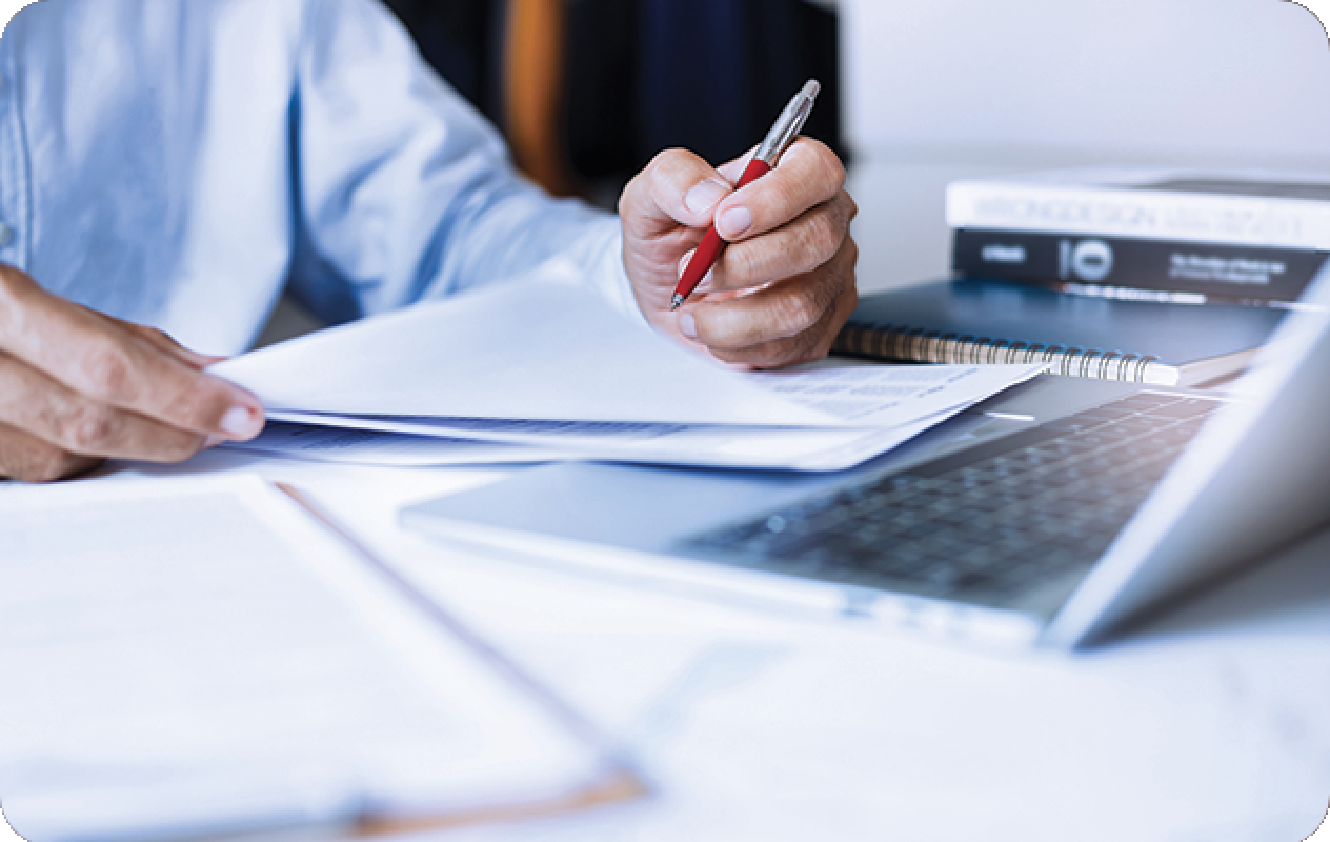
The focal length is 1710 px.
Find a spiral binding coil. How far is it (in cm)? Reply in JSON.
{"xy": [988, 350], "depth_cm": 81.6}
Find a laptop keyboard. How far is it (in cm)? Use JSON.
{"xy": [979, 508], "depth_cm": 59.2}
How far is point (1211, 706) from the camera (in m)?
0.51
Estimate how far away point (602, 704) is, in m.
0.51
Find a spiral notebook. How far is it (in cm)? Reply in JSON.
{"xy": [1057, 333], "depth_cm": 82.9}
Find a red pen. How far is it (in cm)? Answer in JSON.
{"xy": [748, 175], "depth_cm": 79.5}
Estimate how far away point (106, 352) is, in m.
0.65
